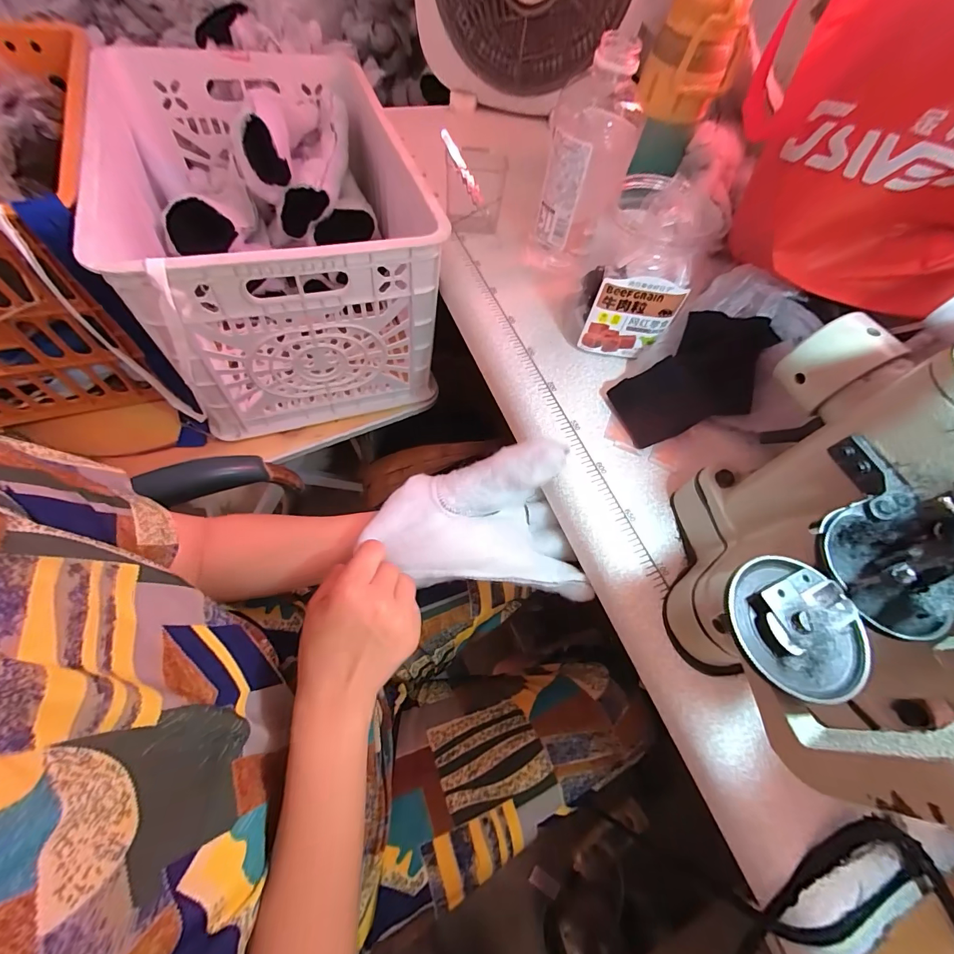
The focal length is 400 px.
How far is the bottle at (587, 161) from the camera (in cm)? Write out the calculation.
Opposite edges: (624, 32), (547, 264)
True span ≈ 26.1 cm
Span in pixels = √((624 − 547)² + (264 − 32)²) = 244 px
Distance = focal length × true span / span in pixels = 400 × 26.1 / 244 = 42.8 cm
